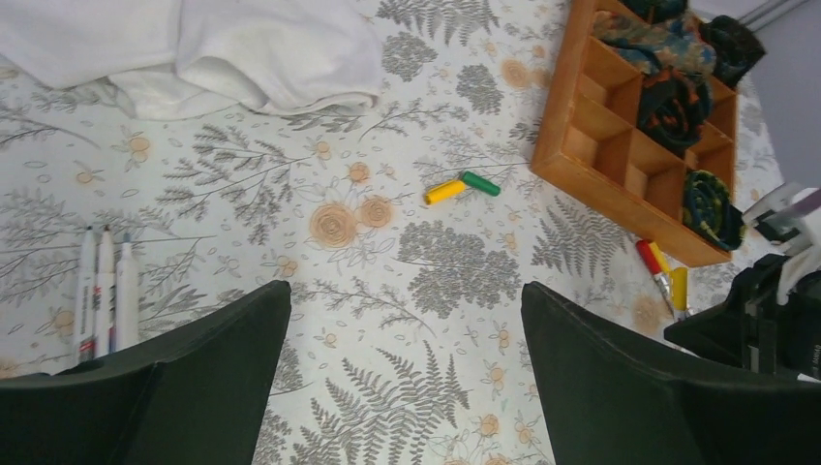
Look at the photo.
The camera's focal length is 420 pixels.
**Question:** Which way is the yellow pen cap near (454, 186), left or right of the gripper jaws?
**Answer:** right

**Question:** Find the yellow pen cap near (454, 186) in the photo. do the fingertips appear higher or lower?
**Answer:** lower

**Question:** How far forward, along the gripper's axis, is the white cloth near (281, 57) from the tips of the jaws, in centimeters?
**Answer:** ~23.2 centimeters

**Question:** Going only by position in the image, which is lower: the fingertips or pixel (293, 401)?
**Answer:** pixel (293, 401)

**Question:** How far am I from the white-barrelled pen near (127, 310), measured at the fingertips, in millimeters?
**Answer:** ~228 millimeters

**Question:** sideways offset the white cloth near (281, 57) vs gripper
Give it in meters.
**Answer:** 0.100 meters left

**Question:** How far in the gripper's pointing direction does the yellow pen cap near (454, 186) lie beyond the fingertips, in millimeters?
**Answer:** ~213 millimeters

